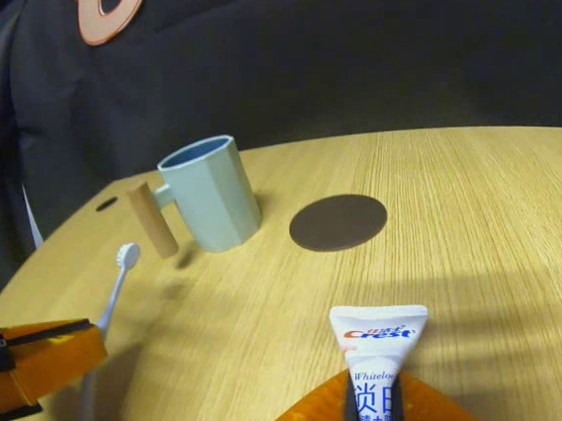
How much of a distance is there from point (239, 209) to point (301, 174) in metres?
0.13

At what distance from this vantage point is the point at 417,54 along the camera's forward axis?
0.36 m

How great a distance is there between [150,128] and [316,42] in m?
0.37

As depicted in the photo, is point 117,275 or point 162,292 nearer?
point 162,292

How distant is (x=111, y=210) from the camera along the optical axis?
522mm

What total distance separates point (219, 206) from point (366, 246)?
0.13m

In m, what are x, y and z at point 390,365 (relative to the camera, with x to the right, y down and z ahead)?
(0.044, 0.077, 0.117)

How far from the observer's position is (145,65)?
0.49 m

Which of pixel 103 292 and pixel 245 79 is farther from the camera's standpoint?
pixel 245 79

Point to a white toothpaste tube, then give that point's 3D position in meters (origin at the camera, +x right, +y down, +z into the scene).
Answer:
(378, 341), at (0.044, 0.072, 0.135)

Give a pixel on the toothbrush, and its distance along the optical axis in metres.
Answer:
(127,258), 0.210 metres

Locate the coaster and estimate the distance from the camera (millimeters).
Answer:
(337, 221), 282 millimeters

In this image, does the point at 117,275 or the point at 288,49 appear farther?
the point at 288,49

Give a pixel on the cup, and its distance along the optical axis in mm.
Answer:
(211, 195), 269 mm

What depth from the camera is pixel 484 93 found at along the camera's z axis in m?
0.35

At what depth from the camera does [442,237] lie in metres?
0.22

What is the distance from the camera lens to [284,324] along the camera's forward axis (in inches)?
7.78

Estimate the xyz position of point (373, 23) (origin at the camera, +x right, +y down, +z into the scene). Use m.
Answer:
(0.099, -0.292, 0.346)

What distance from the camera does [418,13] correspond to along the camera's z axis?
1.028 ft

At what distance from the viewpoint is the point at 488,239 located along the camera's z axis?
7.99 inches

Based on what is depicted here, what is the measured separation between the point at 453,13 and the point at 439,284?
389mm
